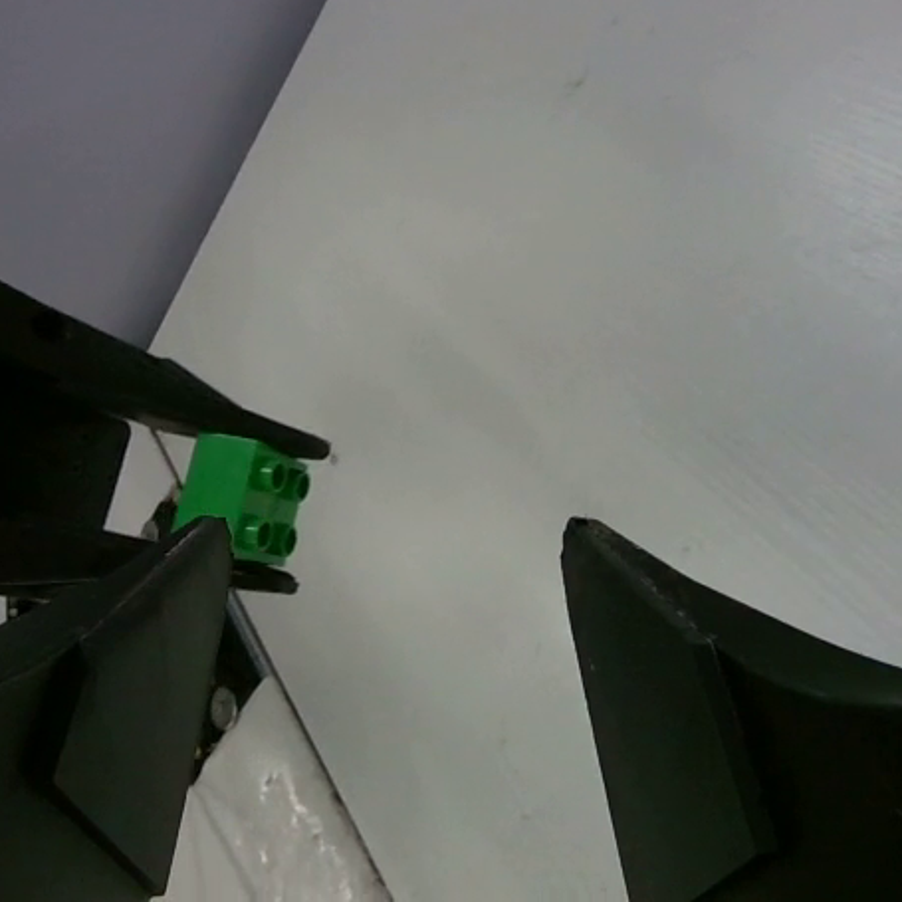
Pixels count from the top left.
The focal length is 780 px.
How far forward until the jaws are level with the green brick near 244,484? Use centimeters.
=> 3.3 cm
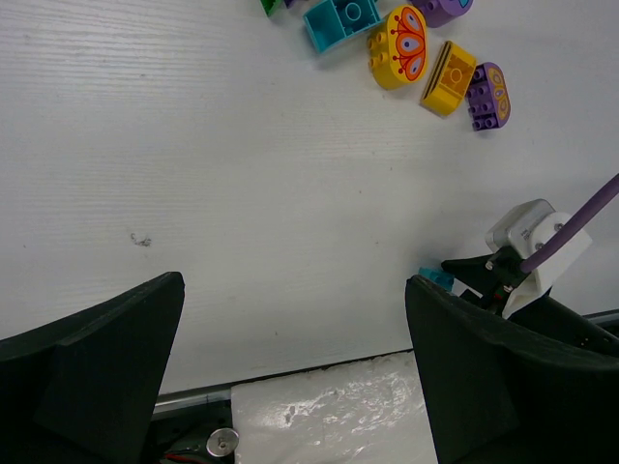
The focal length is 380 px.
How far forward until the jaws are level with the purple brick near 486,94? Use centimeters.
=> 25.1 cm
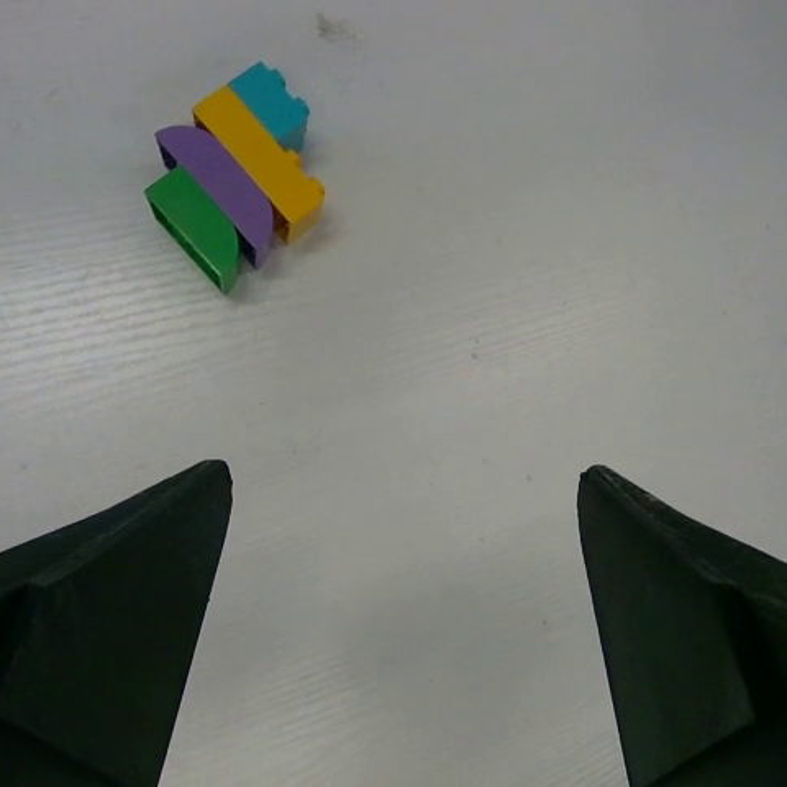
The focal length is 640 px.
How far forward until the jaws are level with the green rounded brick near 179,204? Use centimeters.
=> 14.7 cm
